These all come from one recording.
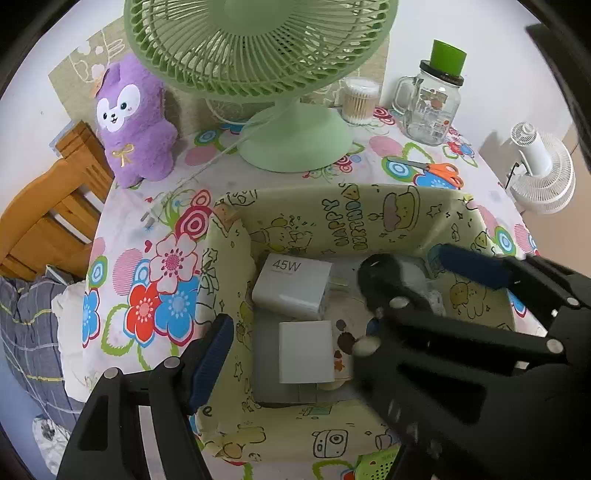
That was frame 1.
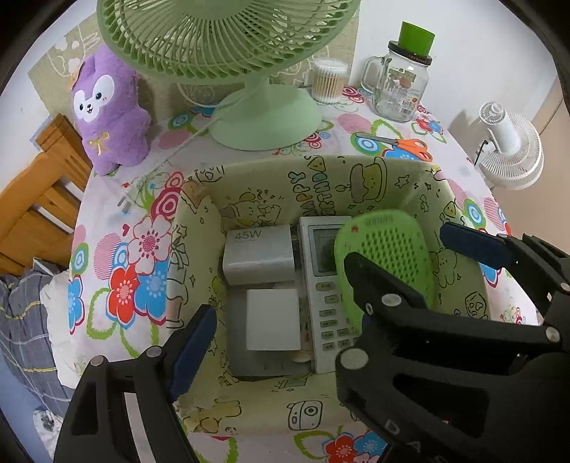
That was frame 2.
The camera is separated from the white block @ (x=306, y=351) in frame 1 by 149 mm.
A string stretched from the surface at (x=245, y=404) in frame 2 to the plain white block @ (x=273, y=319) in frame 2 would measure 66 mm.
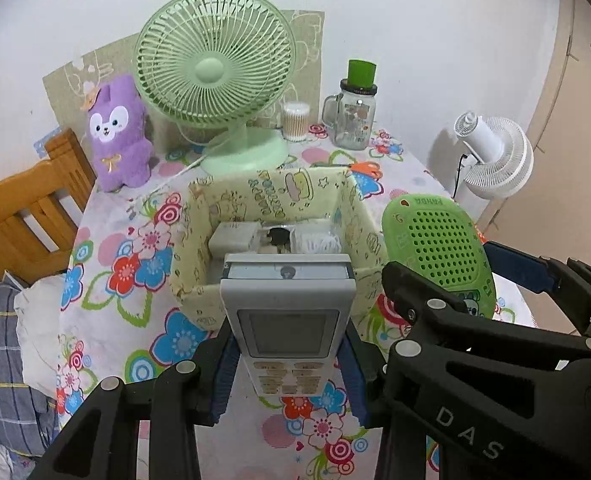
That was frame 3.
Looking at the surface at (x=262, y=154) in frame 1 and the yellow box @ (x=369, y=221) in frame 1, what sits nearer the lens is the yellow box @ (x=369, y=221) in frame 1.
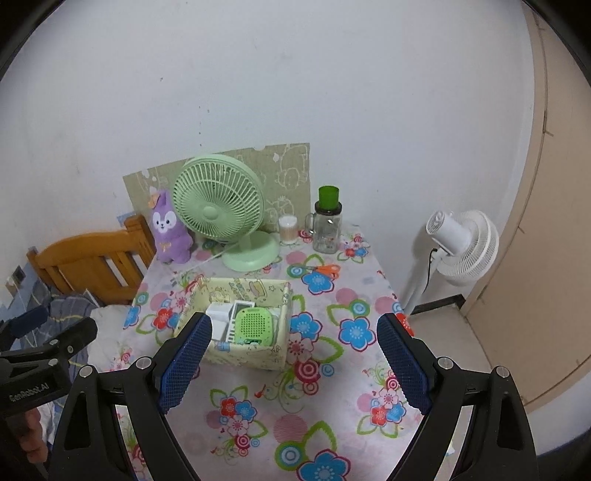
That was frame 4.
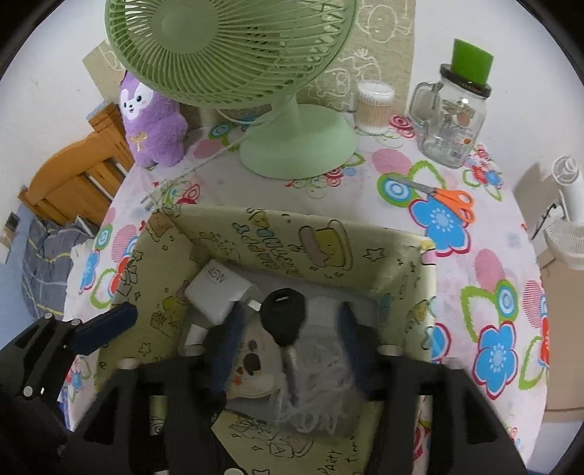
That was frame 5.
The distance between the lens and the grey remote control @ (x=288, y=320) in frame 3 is 89 mm.
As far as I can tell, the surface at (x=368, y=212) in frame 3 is 260 mm from the camera.
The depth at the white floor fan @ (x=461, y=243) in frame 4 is 619 mm.
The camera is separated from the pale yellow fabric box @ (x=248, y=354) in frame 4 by 345 mm.
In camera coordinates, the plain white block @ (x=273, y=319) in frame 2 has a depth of 150 mm.
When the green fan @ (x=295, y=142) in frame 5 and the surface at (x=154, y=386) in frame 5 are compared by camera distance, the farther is the green fan @ (x=295, y=142) in frame 5.
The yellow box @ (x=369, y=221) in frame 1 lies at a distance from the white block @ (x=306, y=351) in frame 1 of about 106 mm.
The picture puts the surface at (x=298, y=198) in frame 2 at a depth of 161 mm.
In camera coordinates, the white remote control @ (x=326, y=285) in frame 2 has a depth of 155 mm.
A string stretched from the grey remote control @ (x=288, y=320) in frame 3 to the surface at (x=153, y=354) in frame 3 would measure 252 mm.
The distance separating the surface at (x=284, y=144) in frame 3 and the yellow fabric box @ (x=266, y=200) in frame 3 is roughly 228 mm.
